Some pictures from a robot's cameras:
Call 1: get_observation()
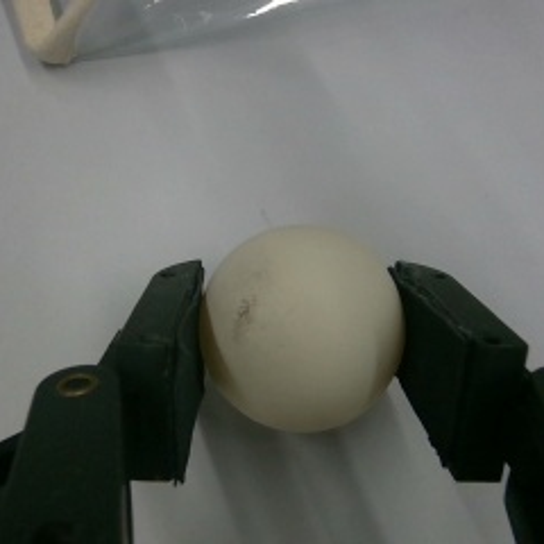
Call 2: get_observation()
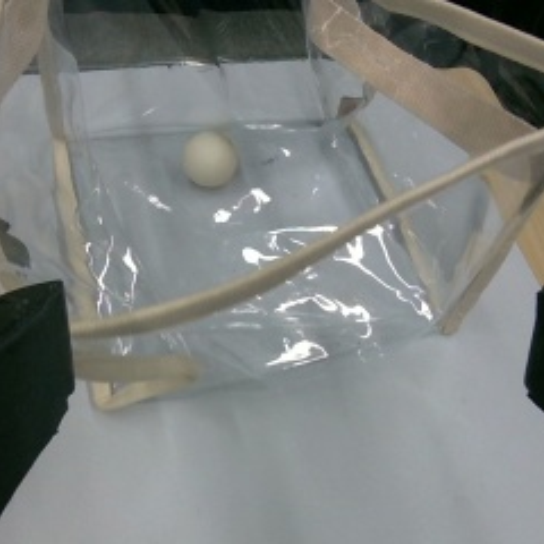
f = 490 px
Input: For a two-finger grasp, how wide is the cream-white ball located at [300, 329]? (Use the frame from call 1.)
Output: Around 0.031m across.
